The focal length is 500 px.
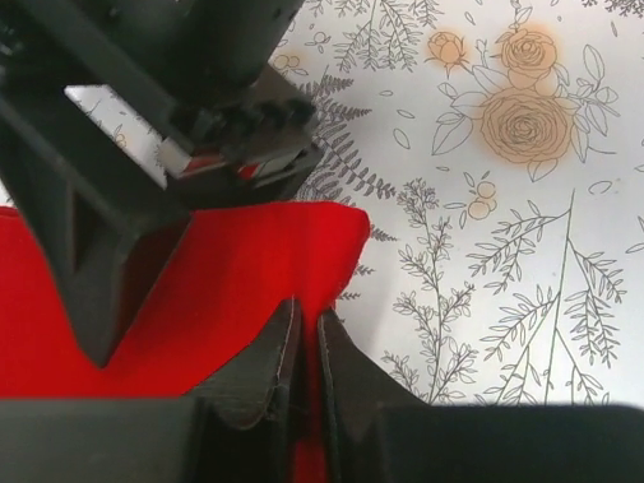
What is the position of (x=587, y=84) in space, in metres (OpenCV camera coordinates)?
(0.127, -0.075, 0.241)

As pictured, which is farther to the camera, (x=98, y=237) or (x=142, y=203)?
(x=98, y=237)

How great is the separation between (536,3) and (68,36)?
23.0 cm

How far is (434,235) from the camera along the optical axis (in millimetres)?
224

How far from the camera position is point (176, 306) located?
0.175 m

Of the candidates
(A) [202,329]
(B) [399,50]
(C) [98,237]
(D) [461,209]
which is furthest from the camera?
(B) [399,50]

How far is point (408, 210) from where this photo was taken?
9.00 inches

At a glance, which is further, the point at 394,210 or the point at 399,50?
the point at 399,50

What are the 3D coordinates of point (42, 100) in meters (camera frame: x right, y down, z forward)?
(-0.070, -0.036, 0.124)

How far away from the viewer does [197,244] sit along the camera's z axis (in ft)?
0.549

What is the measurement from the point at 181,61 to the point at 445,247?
139 mm

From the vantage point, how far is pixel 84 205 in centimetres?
13.3

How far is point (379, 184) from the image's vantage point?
234 mm

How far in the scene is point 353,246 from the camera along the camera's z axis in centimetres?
14.4

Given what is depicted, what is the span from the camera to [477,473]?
30 mm

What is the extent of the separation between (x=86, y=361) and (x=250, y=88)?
123 millimetres

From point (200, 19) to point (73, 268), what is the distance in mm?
81

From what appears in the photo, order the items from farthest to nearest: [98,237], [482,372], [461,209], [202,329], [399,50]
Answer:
[399,50]
[461,209]
[482,372]
[202,329]
[98,237]

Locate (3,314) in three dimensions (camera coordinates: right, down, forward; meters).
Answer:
(-0.134, 0.030, 0.205)

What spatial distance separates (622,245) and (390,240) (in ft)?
0.324

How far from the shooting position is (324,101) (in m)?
0.251

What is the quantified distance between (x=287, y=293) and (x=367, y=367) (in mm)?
62

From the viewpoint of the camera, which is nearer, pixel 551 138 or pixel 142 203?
pixel 142 203
